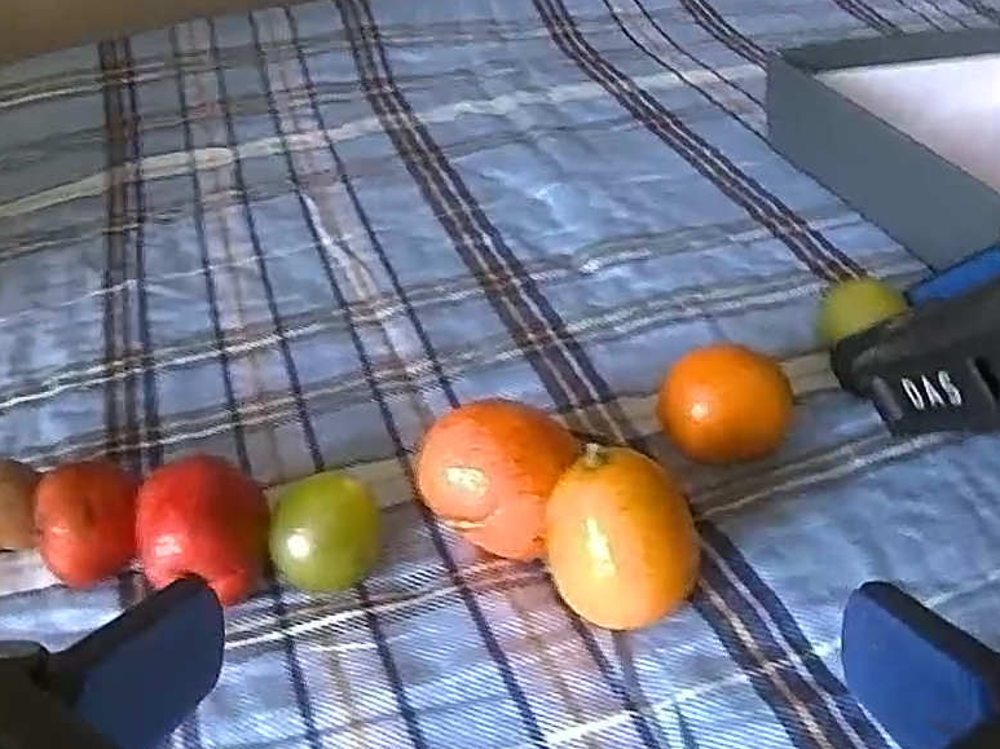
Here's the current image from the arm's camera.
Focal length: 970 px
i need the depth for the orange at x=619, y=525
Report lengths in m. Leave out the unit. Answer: 0.189
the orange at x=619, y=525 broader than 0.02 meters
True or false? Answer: true
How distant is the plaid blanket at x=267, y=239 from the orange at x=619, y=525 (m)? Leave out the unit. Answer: 0.208
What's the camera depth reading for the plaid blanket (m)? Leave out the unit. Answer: 0.344
